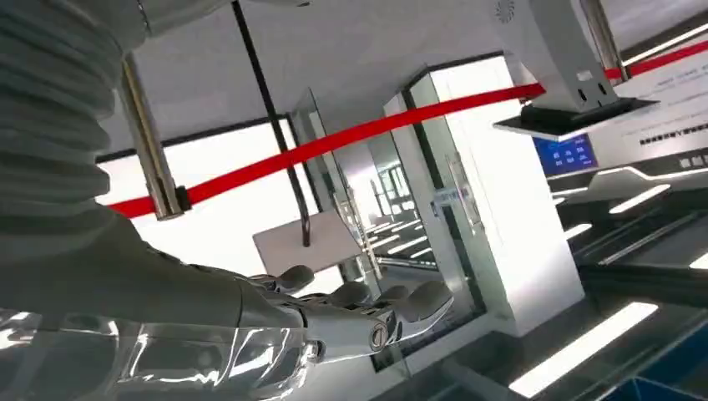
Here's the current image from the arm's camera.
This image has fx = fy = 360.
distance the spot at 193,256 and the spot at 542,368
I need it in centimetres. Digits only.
287.0

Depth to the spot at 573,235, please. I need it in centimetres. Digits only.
574.3

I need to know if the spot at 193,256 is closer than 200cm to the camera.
no

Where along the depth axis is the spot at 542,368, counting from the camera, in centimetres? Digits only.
262.5

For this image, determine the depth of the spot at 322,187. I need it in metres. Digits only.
3.472

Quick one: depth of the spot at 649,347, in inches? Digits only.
114.5

